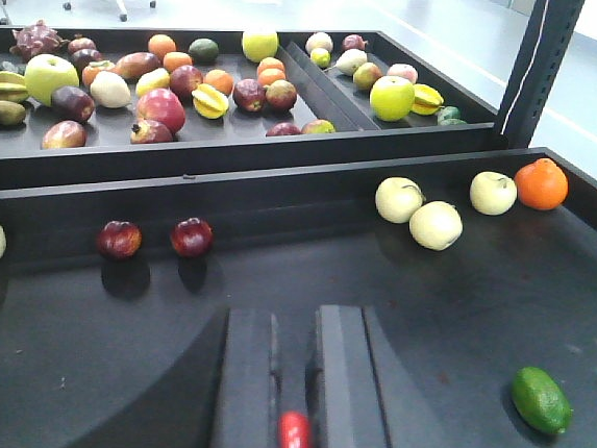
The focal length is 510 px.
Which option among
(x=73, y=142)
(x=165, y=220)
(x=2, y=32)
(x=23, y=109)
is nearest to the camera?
(x=165, y=220)

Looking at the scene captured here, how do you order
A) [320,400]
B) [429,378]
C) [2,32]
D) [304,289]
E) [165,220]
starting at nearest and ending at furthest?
[320,400] < [429,378] < [304,289] < [165,220] < [2,32]

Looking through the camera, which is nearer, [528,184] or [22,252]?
[22,252]

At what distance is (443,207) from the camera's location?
0.843m

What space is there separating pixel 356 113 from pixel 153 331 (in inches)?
29.38

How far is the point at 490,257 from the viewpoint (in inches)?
34.26

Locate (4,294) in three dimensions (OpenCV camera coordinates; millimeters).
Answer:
(-398, 95, 700)

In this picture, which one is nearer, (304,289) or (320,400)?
(320,400)

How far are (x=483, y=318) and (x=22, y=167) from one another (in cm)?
77.0

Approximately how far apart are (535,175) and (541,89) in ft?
0.574

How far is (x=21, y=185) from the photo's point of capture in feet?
2.852

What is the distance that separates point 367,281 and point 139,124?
533 mm

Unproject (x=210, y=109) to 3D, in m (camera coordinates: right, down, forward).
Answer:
(-0.201, -0.262, 1.168)

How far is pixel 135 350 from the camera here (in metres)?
0.646

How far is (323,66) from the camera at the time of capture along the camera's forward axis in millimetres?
1537

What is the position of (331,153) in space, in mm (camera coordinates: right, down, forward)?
(67, -143, 1032)

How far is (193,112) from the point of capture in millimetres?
1220

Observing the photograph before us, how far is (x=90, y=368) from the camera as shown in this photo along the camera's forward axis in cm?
62.0

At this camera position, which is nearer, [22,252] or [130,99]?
[22,252]

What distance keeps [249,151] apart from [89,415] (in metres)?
0.548

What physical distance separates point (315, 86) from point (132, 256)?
0.725m

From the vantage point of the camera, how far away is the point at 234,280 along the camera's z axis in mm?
766

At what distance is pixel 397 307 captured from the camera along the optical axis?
0.754 metres
